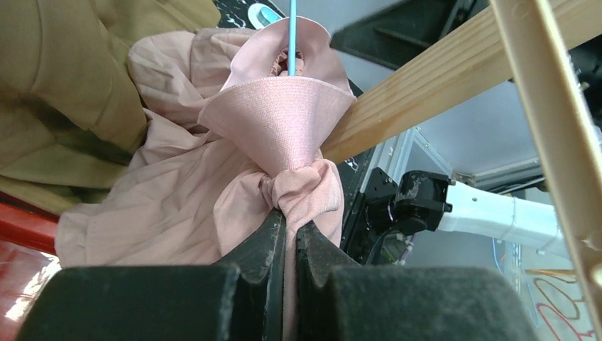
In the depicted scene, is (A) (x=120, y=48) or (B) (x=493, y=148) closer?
(A) (x=120, y=48)

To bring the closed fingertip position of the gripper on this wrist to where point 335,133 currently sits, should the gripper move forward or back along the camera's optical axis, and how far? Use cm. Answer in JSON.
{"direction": "forward", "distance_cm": 9.0}

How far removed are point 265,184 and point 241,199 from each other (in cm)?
1.4

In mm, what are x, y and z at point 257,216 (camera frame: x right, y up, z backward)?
(-17, -19, -136)

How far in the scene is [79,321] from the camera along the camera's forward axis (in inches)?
1.17

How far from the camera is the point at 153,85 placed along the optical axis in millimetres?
331

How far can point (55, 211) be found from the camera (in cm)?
27.0

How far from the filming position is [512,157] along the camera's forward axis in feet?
2.27

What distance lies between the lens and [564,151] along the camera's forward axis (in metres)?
0.09

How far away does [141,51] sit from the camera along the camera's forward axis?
33.5 cm

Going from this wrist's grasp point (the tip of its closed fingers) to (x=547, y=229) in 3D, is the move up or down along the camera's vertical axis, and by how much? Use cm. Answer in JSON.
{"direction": "down", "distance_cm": 5.4}

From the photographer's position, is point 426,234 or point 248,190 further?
point 426,234

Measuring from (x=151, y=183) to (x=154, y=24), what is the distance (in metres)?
0.20

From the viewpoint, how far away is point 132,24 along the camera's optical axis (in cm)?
34.1

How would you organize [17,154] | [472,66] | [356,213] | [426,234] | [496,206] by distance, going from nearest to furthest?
[472,66]
[17,154]
[496,206]
[356,213]
[426,234]

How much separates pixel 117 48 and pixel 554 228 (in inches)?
22.26

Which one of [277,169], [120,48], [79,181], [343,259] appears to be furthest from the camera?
[120,48]

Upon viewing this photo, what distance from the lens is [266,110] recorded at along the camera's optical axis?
0.12 m

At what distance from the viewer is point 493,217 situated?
409 mm

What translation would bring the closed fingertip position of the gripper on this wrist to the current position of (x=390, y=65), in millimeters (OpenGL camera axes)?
(77, 103, -93)

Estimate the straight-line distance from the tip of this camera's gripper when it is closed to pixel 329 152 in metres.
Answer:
0.10

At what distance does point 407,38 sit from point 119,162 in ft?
0.97

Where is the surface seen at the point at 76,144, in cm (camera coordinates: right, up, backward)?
(-20.6, 2.7, -28.5)

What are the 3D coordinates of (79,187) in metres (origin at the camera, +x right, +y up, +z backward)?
(-0.204, -0.013, -0.287)

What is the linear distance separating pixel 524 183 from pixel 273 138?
751 millimetres

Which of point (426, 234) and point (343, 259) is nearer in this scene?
point (343, 259)
